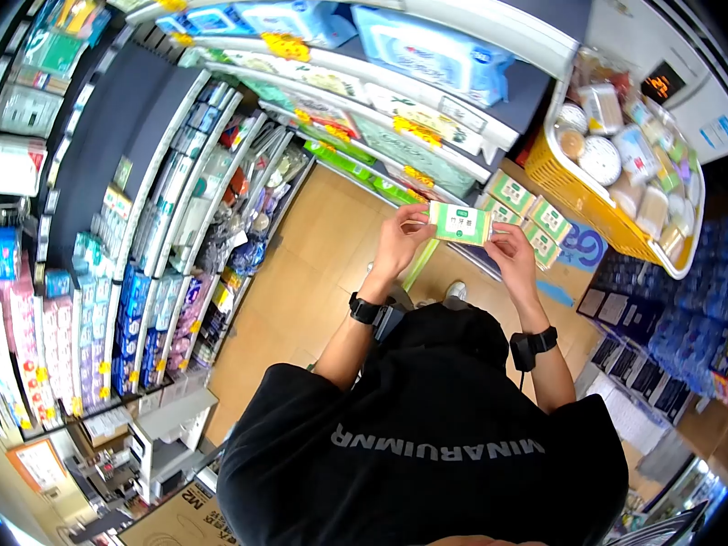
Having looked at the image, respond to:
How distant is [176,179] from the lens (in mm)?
911

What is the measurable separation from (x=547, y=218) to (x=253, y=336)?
6.005 ft

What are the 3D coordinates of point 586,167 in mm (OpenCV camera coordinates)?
(355, -166, 317)

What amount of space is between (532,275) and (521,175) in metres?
0.351

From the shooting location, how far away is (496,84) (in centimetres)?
24.4

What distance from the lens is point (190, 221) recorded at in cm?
108.7

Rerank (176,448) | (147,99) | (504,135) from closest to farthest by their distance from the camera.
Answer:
(504,135) < (147,99) < (176,448)

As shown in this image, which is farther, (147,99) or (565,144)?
(147,99)

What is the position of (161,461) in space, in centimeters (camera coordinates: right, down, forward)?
(-182.1, 172.6, 161.5)

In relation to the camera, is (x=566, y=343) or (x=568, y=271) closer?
(x=568, y=271)

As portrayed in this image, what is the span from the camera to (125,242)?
782 mm

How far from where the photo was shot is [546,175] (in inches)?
17.88

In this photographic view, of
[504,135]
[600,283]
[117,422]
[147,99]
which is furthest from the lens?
[600,283]

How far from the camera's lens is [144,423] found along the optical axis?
135.4 cm

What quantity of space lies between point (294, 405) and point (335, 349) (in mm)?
136

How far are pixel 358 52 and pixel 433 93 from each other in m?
0.120

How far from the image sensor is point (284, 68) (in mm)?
463

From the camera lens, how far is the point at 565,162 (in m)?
0.318

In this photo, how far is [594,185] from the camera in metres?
0.309

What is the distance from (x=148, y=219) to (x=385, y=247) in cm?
114.2

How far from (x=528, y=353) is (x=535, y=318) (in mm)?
60

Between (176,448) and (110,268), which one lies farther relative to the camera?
(176,448)

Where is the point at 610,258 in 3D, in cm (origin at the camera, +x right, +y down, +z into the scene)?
(155.3, -8.7, 125.9)
